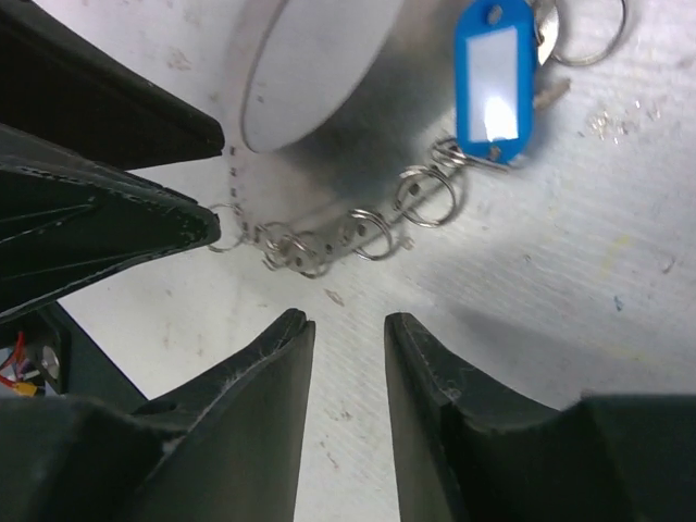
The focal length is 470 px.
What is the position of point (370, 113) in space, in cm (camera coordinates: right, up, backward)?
(0.8, 5.4, -17.4)

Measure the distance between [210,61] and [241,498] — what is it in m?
0.210

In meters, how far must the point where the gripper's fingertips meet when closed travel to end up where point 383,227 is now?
0.045

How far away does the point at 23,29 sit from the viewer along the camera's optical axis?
14.7 centimetres

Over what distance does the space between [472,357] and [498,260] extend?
0.120ft

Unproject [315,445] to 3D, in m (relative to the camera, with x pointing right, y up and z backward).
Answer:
(-0.015, -0.089, -0.228)

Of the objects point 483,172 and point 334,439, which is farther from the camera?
point 334,439

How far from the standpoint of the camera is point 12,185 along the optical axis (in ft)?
0.409

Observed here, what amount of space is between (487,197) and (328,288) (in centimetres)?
8.1

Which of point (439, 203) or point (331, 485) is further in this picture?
point (331, 485)

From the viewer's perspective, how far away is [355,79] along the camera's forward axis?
0.175m

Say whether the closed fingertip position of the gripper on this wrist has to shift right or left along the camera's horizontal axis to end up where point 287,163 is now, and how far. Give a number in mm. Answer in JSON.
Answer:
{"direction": "left", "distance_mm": 26}

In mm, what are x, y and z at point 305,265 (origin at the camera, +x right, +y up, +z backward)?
(-19, -2, -210)

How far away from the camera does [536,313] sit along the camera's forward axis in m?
0.149

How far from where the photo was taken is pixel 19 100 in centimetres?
16.2

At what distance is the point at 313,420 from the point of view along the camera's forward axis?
0.226m

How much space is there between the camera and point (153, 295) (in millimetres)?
299

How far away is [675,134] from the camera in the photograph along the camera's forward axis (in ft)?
0.387

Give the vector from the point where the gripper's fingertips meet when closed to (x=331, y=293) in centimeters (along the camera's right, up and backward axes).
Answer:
(-0.7, 0.4, -5.4)

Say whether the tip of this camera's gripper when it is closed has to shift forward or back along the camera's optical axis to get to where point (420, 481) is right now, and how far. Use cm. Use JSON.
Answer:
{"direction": "back", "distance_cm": 8.2}

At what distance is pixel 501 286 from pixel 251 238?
0.124m

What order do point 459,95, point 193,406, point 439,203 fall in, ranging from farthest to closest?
point 439,203 > point 459,95 > point 193,406

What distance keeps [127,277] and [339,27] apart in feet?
0.732

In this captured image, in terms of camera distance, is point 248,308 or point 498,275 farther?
point 248,308

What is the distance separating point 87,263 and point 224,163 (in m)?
0.098

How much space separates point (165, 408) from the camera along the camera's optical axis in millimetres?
72

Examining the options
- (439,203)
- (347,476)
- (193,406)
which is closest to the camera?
(193,406)
